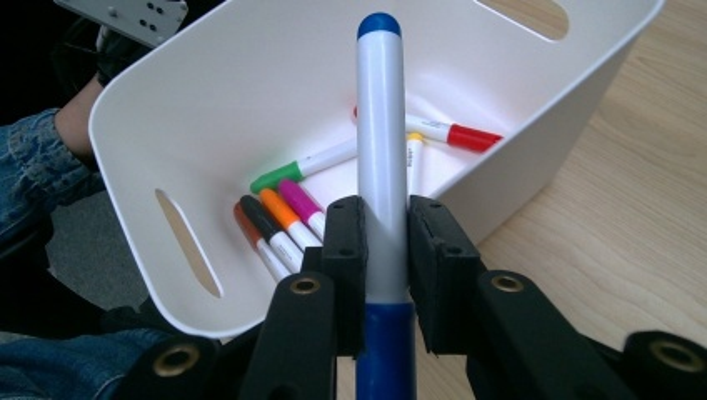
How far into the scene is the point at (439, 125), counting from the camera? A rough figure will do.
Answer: 29 cm
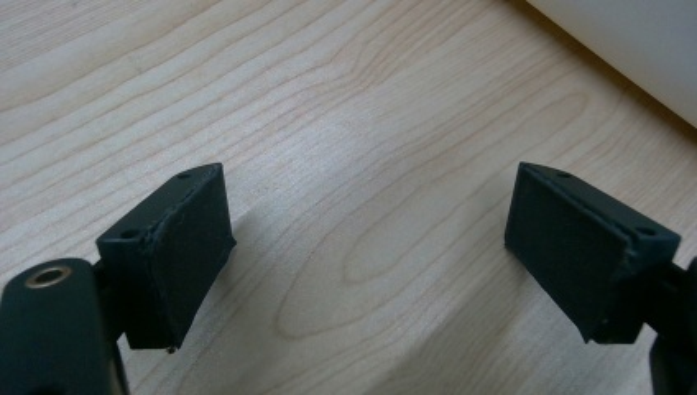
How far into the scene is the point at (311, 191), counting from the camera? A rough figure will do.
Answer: 11 cm
